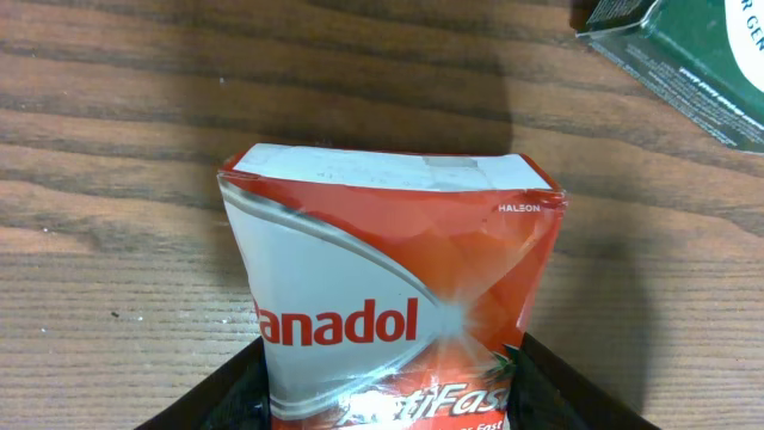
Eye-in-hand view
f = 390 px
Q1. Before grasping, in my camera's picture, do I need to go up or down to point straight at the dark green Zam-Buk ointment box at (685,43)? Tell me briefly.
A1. Looks like up.

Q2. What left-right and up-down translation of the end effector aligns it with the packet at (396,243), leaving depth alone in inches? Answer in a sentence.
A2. Shift it 0.1 inches to the right and 1.5 inches up.

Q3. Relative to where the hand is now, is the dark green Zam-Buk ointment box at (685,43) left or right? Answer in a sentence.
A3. I'd say right.

